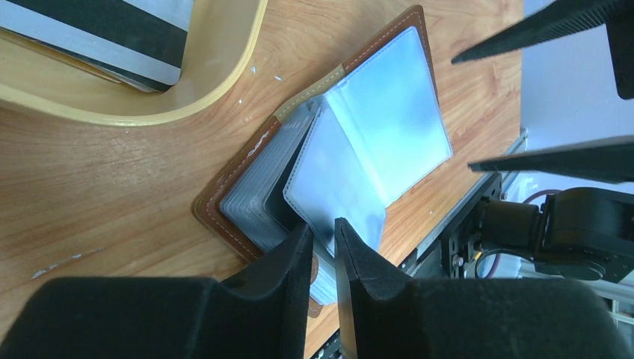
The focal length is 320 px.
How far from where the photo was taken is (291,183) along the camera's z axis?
0.132m

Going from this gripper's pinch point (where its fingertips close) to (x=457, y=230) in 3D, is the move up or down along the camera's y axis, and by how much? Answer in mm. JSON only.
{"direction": "down", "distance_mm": 33}

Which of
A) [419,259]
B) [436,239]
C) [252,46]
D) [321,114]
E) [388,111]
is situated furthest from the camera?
[436,239]

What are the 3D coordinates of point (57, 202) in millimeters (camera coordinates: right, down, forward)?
(-80, 6, 97)

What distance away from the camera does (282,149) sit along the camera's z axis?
0.464ft

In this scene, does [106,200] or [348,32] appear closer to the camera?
[106,200]

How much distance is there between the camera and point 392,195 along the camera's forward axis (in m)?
0.208

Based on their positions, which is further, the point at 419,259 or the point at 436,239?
the point at 436,239

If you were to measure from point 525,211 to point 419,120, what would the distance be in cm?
24.7

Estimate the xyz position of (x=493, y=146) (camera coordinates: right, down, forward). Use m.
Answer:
(0.235, -0.051, 0.443)

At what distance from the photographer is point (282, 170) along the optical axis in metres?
0.135

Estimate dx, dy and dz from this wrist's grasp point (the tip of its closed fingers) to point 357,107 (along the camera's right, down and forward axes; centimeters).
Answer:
(1.9, -5.8, 2.0)

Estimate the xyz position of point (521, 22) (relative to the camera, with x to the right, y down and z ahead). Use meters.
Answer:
(0.083, -0.067, 0.133)

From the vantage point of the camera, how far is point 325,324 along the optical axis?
0.203m

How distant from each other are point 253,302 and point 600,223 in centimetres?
37.2

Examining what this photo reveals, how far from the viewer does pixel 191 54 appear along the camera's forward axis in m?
0.108

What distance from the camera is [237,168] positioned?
14.0 cm

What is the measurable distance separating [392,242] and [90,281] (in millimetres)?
238

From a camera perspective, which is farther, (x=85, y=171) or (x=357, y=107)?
(x=357, y=107)

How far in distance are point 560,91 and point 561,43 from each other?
0.079 m

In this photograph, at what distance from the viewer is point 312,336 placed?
0.638 feet

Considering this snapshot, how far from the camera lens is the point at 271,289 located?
0.067 m

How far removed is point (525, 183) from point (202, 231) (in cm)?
64.2

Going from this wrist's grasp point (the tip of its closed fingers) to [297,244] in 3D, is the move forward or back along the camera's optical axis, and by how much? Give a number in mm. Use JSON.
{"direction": "back", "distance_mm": 43}

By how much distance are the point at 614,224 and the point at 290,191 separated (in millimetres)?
328

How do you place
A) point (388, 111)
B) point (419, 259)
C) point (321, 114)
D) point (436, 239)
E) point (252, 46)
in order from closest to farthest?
point (252, 46) < point (321, 114) < point (388, 111) < point (419, 259) < point (436, 239)

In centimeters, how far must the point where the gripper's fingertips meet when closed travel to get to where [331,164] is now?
2.9
